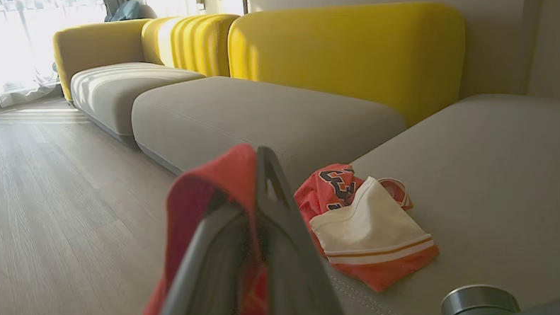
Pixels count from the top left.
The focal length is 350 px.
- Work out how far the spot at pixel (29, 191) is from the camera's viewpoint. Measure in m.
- 1.529 m
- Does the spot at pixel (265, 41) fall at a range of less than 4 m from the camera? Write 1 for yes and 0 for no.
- 1
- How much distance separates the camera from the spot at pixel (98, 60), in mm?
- 2598 mm
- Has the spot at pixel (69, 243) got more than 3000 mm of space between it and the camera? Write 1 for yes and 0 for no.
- 0
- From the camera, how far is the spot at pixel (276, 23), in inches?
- 61.9 in
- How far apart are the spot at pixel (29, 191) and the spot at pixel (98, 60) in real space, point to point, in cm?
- 144.5 cm
